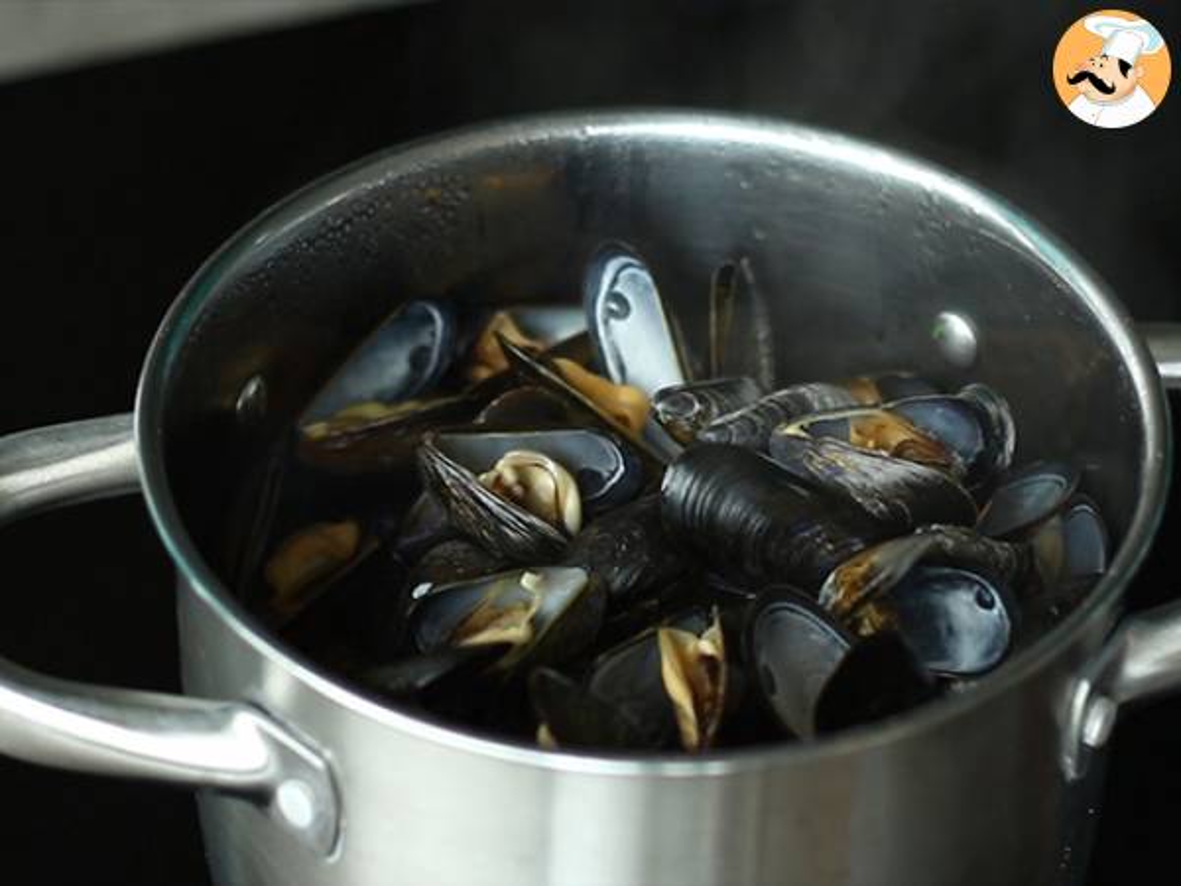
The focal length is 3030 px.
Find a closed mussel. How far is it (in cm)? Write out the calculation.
Position in the image: (760, 516)
Edge pixels: (664, 481), (859, 550)
Apparent size = √((859 - 664)² + (550 - 481)²) = 207 px
Real size ≈ 4.9 cm
Distance = focal length · real size / apparent size = 3030 · 4.9 / 207 = 71.7 cm
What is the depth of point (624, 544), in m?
0.719
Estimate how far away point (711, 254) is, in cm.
79.9
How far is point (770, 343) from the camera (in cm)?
79.2
